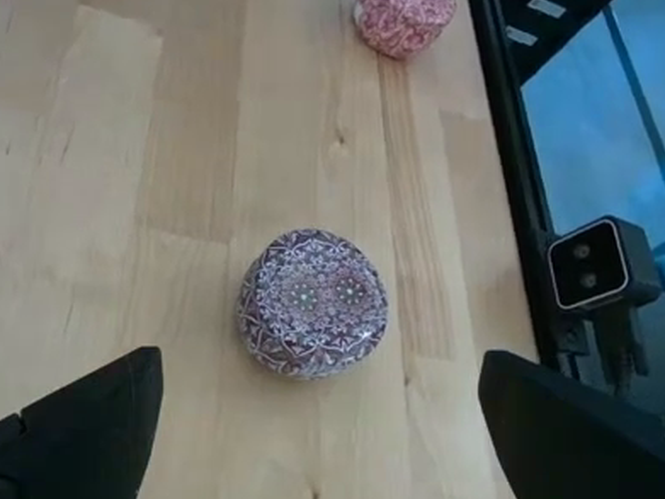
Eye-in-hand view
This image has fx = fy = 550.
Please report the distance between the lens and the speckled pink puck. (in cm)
23.3
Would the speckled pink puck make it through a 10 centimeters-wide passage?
yes
